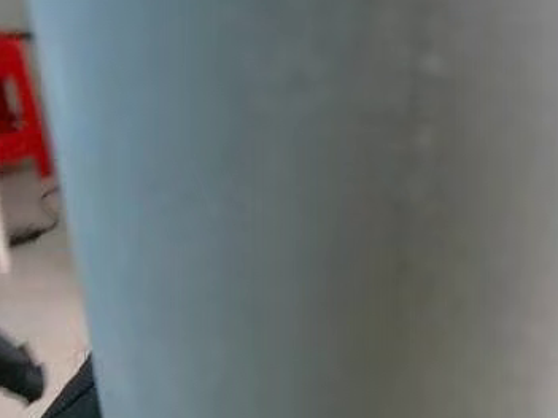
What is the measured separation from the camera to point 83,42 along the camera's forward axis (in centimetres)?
4.9

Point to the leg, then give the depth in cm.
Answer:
(372, 223), 4.8 cm

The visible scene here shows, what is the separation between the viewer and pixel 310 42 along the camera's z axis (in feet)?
0.145

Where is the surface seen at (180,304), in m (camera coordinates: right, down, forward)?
(-0.008, 0.008, 0.053)

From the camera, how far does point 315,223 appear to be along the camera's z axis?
4.8 cm

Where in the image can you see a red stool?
(16, 97)

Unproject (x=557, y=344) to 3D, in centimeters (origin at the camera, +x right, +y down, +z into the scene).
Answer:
(2.2, 1.1, 5.2)

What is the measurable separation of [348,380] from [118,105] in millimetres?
28

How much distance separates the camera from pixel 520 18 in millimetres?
44

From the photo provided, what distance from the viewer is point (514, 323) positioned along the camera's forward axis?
0.166ft

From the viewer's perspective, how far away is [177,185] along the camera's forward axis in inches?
1.97

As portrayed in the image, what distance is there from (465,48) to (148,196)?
0.026 meters

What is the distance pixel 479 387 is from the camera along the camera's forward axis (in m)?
0.052

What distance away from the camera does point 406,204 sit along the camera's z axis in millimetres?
47

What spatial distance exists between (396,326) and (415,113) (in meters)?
0.016
